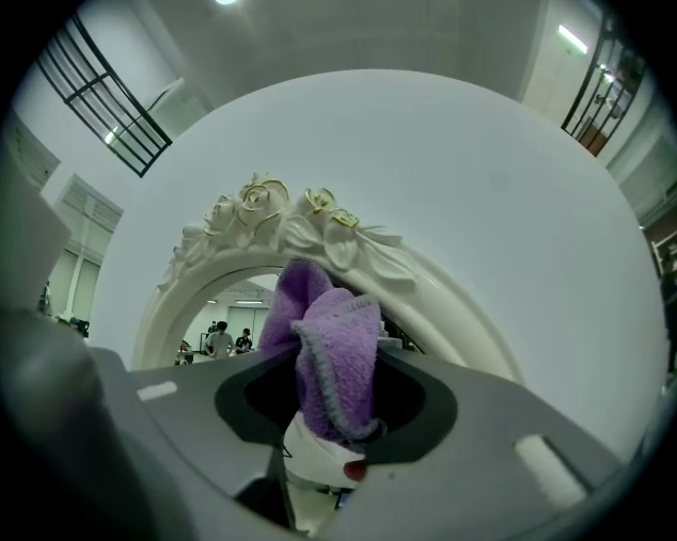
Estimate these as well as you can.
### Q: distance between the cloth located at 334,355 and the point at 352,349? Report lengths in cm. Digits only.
0.9

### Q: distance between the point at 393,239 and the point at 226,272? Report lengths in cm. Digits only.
17.8

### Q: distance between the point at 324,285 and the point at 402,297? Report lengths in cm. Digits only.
5.3

